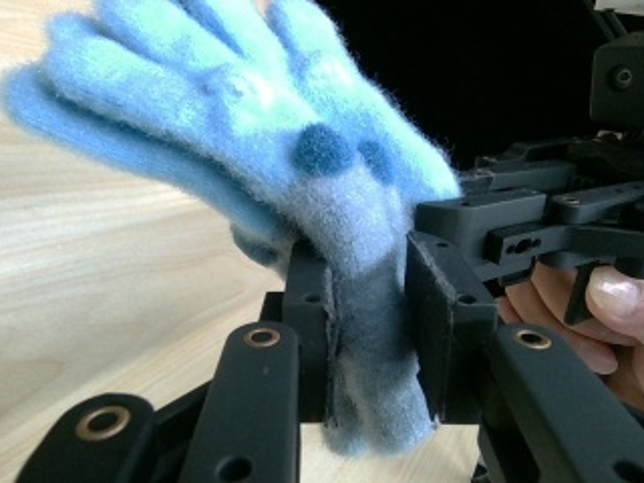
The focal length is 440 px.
> how far is it point (427,363) to point (586,318)
Give it in centimetres.
9.7 centimetres.
> What distance separates point (310,320) from point (83,343) (centimetres)?
16.8 centimetres.
> Hey, which is nearer the camera, point (427,363) or point (83,343)?
Point (427,363).
> At what distance from the camera does point (310,320) appear (centimetres)?
7.1 centimetres.
> Calculate the distance from point (560,349) to point (31,347). Give it in centimetres.
19.9 centimetres.
> Which one's nearer, point (31,347) or point (560,349)?
Point (560,349).
> Depth estimate for point (172,294), please. Give it in centimetres.
24.2 centimetres.
